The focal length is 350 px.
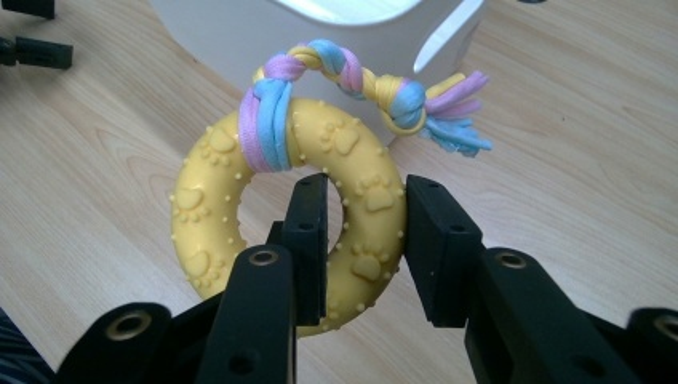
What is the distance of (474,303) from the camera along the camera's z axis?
0.076m

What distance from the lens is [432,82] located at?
0.831 ft

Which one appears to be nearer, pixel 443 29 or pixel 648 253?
pixel 443 29

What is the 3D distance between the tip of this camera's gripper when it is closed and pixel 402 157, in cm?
17.9

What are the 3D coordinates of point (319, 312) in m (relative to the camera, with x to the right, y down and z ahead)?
(-0.004, 0.028, 0.081)

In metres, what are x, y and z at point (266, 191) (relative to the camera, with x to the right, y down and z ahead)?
(-0.057, -0.002, 0.277)

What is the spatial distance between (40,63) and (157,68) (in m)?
0.098

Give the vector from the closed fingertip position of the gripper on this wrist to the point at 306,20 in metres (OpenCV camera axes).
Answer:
(-0.022, -0.081, 0.033)

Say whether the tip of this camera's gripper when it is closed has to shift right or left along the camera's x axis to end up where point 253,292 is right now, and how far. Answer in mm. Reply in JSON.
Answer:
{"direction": "left", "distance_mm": 24}

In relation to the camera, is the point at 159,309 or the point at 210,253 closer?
the point at 159,309

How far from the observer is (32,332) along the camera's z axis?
0.246m

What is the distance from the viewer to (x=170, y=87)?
1.054ft

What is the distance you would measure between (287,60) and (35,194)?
0.307 meters

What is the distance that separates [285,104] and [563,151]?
268 millimetres

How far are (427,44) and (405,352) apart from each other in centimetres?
19.9

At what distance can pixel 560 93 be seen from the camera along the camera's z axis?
29.8 centimetres

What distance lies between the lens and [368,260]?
9.4 cm

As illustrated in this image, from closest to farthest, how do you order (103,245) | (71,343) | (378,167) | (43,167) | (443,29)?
(378,167) < (443,29) < (71,343) < (103,245) < (43,167)

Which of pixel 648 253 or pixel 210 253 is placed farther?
pixel 648 253

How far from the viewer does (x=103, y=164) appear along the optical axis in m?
0.295

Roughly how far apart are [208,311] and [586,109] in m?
0.337

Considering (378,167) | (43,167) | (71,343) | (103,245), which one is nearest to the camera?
(378,167)

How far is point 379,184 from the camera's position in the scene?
3.72 inches

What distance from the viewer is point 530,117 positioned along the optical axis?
0.952 ft

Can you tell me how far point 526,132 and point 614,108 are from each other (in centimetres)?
8.0

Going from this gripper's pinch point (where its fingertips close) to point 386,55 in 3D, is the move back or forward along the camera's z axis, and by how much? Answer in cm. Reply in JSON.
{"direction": "forward", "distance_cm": 5.1}

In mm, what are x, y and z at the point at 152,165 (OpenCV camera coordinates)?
(-156, -23, 291)
